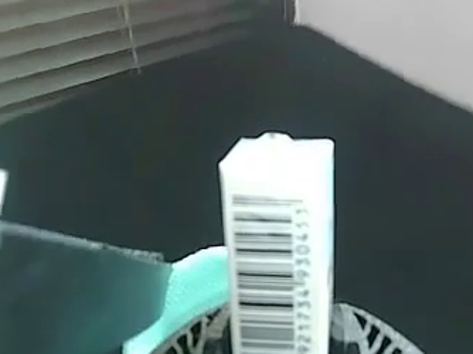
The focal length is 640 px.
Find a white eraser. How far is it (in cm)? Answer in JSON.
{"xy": [276, 176], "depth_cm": 10.4}
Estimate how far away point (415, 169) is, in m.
0.52
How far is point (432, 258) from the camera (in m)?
0.44
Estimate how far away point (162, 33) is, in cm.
75.2
